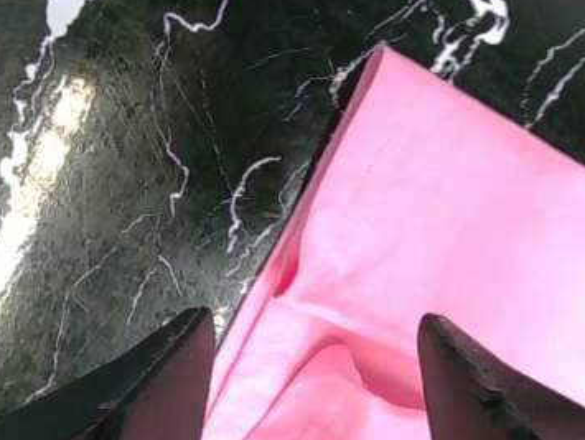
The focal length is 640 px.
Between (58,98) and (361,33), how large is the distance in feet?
0.355

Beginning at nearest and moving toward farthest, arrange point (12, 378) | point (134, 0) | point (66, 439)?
point (66, 439) → point (134, 0) → point (12, 378)

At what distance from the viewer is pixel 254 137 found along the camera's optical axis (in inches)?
9.31

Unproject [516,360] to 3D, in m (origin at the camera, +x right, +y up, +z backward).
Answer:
(0.096, -0.060, -0.269)

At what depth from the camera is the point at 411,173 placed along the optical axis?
9.65 inches

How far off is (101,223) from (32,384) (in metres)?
0.068

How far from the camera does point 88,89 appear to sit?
0.225m

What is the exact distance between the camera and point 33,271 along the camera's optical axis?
23.5 centimetres

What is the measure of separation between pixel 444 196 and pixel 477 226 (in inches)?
0.76

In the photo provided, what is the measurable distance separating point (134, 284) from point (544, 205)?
0.165 meters

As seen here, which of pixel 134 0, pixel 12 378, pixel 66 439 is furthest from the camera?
pixel 12 378

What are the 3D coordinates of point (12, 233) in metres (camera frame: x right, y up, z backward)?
(-0.099, -0.005, -0.231)

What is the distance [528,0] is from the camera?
241 mm

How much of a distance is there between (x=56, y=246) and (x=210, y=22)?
96 mm

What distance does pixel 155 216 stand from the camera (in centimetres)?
23.7

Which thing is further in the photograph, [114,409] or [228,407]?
[228,407]

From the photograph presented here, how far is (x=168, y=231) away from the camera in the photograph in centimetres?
23.9

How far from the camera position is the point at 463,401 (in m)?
0.107

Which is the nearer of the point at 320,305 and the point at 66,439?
the point at 66,439

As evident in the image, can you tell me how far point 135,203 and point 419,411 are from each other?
13.5 cm

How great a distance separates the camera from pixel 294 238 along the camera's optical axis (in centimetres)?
24.4

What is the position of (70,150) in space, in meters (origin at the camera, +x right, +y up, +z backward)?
(-0.077, 0.024, -0.228)
